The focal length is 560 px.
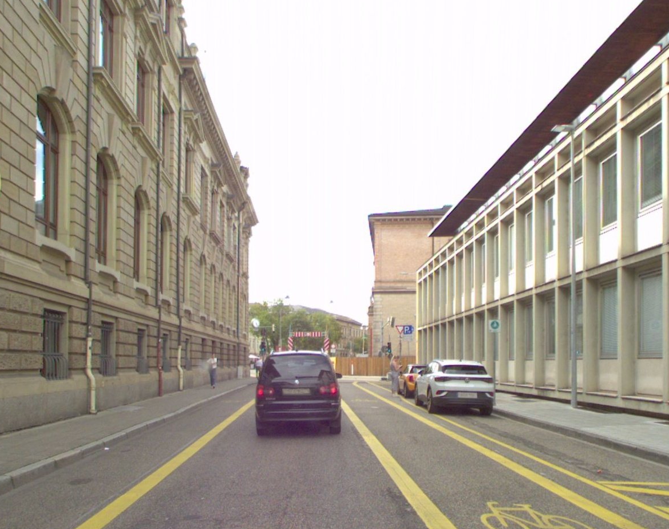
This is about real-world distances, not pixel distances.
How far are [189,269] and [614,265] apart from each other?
782 inches

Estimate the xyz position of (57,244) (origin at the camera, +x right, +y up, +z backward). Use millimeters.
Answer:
(-6461, 440, -12701)

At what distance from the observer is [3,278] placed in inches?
405

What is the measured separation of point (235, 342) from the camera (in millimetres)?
44023

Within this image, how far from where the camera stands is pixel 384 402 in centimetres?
1949

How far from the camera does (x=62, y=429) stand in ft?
34.9

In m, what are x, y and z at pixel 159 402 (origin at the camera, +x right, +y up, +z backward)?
(-5.89, -4.53, -17.69)

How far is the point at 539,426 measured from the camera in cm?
1359

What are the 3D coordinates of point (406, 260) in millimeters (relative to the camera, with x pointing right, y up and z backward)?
(8033, 233, -65486)

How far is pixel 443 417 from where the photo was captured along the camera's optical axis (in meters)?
15.2

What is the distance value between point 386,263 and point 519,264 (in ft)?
138

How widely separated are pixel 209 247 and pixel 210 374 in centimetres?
759

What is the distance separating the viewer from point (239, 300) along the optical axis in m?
46.7

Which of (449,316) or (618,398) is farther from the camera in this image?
(449,316)

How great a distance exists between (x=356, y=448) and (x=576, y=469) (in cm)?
334

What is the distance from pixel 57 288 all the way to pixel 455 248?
82.4ft

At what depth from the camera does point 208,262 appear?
3344 centimetres

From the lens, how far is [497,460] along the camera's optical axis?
27.3 feet

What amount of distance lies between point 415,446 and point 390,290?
181 feet

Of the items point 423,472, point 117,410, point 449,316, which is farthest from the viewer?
point 449,316

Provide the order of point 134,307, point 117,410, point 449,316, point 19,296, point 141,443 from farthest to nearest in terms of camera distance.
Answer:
point 449,316
point 134,307
point 117,410
point 19,296
point 141,443

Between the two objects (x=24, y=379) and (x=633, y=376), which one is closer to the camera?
(x=24, y=379)

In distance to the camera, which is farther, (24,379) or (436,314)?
(436,314)
